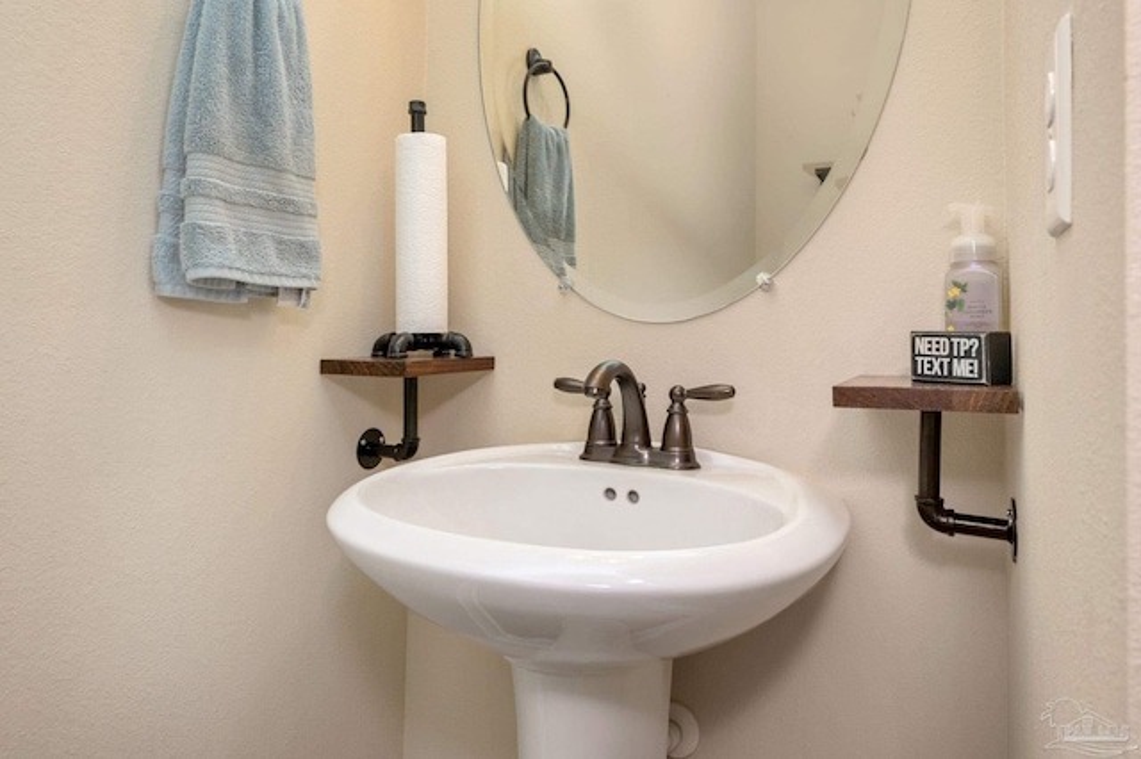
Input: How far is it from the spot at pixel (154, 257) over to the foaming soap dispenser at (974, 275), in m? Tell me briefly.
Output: Around 1.07 m, point to point.
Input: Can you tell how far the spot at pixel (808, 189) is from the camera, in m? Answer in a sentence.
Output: Its depth is about 1.31 m.
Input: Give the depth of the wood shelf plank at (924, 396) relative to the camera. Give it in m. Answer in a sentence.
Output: The wood shelf plank at (924, 396) sits about 1.06 m away.
